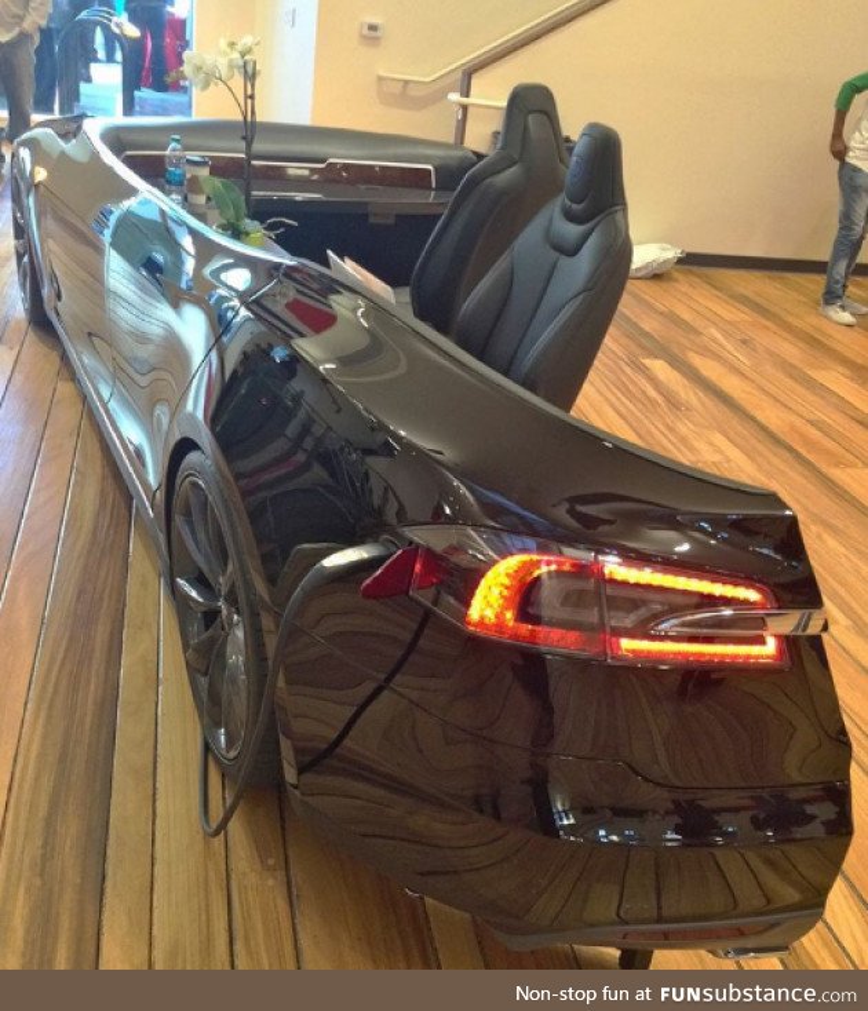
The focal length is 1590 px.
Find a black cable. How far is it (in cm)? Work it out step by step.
Pixel: (270, 685)
Edge pixels: (201, 825), (364, 544)
Span in pixels = √((364 − 201)² + (825 − 544)²) = 325 px
Actual span ≈ 57.7 cm
Distance = focal length × actual span / span in pixels = 1590 × 57.7 / 325 = 282.3 cm
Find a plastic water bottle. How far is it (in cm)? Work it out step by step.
Pixel: (175, 170)
Edge pixels: (174, 134), (177, 203)
Span in pixels = √((177 − 174)² + (203 − 134)²) = 69 px
Actual span ≈ 19.3 cm
Distance = focal length × actual span / span in pixels = 1590 × 19.3 / 69 = 444.7 cm
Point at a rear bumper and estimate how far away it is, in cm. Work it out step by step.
Pixel: (575, 836)
Edge pixels: (298, 783), (827, 890)
Span in pixels = √((827 − 298)² + (890 − 783)²) = 540 px
Actual span ≈ 93.1 cm
Distance = focal length × actual span / span in pixels = 1590 × 93.1 / 540 = 274.1 cm
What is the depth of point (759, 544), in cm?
262.4
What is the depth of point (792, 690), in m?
2.671
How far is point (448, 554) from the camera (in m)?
2.631
